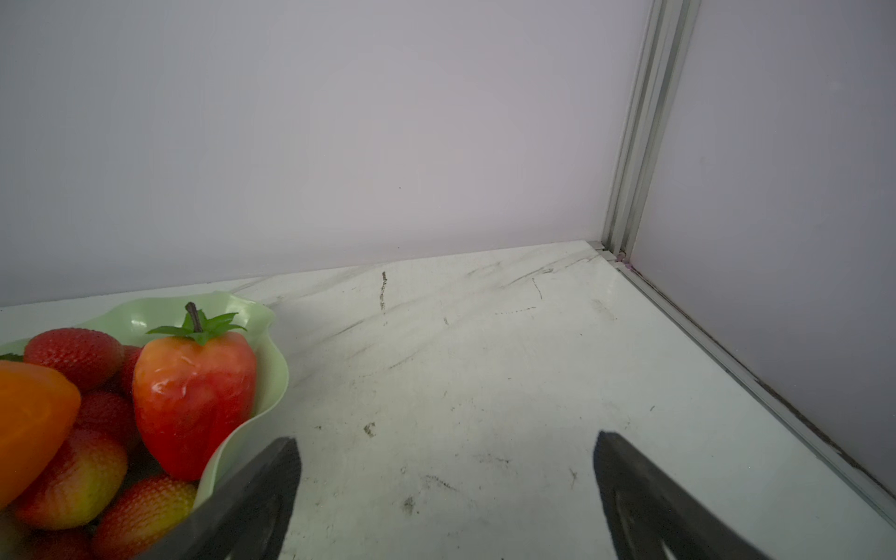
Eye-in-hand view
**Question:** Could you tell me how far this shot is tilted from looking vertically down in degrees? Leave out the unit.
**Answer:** 56

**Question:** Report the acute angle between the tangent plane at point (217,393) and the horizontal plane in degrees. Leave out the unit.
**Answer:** 73

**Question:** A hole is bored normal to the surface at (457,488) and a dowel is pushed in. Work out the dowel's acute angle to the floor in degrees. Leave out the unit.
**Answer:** 90

